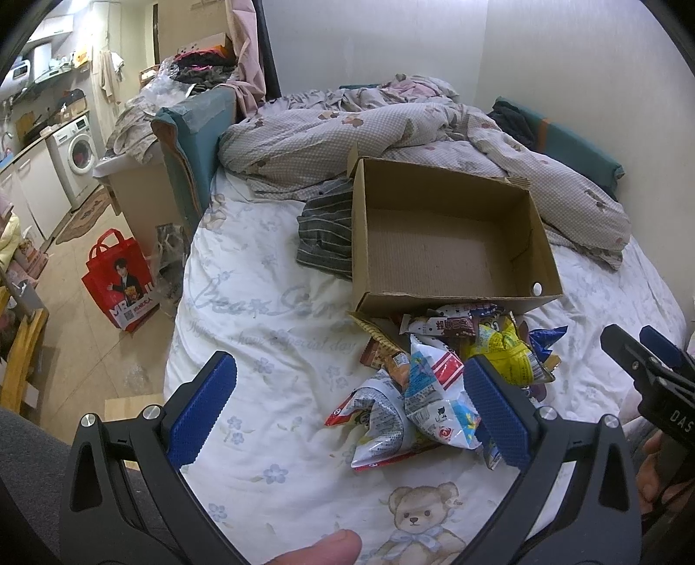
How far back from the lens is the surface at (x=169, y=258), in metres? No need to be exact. 0.72 m.
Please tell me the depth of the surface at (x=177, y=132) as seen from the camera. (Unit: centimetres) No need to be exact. 37 cm.
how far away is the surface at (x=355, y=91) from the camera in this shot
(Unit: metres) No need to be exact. 1.12 m.
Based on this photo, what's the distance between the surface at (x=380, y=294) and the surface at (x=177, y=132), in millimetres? 470 mm.
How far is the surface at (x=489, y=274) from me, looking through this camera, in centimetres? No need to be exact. 39 cm.
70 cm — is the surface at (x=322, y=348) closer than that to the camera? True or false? True.
